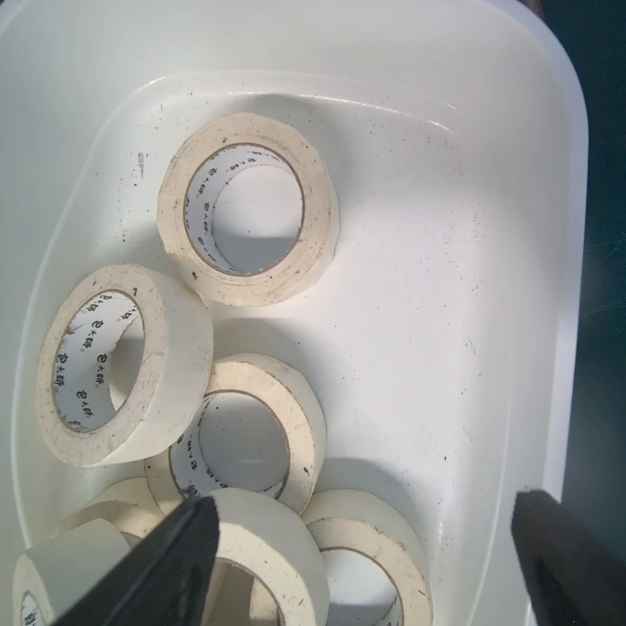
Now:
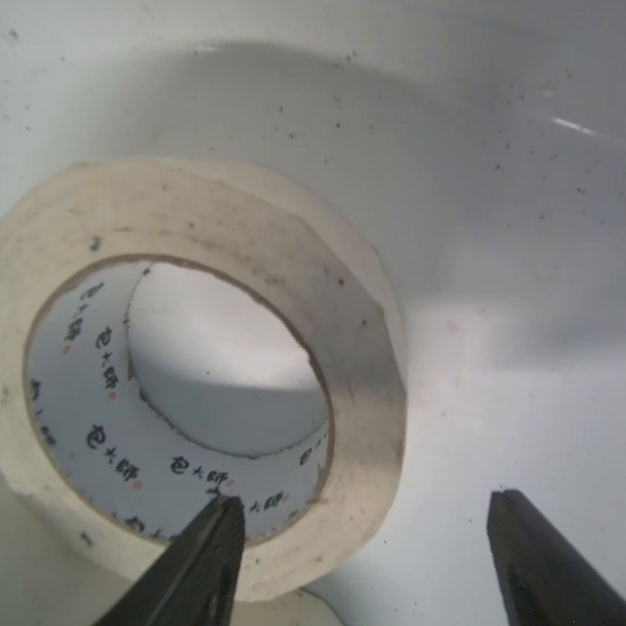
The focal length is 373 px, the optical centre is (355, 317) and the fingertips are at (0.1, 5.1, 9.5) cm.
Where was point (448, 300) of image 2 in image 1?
[358, 188]
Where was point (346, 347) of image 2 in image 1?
[309, 169]
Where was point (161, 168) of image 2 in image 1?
[249, 115]
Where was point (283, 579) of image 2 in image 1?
[282, 286]
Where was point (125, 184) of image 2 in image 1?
[236, 119]
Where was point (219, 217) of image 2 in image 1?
[267, 131]
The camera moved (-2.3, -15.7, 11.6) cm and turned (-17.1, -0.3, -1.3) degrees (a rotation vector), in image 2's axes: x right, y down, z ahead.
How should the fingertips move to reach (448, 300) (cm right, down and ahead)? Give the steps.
Same point in image 1: (358, 188)
Lens distortion: small, but non-square pixels can throw off triangulation
Estimated depth ~ 11.5 cm
Right of the camera = (x - centre x) * depth / focal length = (448 - 355) * 11.5 / 373 = 2.9 cm
Down from the camera = (y - centre y) * depth / focal length = (300 - 317) * 11.5 / 373 = -0.5 cm
From the fingertips = (right, down, depth) - fingertips = (2.9, -0.5, 11.5) - (0.1, 5.1, 9.5) = (2.8, -5.6, 2.0) cm
Is that point where the fingertips would close? no
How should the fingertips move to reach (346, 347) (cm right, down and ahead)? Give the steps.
Same point in image 1: (309, 169)
Lens distortion: small, but non-square pixels can throw off triangulation
Estimated depth ~ 8.2 cm
Right of the camera = (x - centre x) * depth / focal length = (346 - 355) * 8.2 / 373 = -0.2 cm
Down from the camera = (y - centre y) * depth / focal length = (347 - 317) * 8.2 / 373 = 0.7 cm
From the fingertips = (right, down, depth) - fingertips = (-0.2, 0.7, 8.2) - (0.1, 5.1, 9.5) = (-0.3, -4.4, -1.3) cm
Is that point where the fingertips would close? no
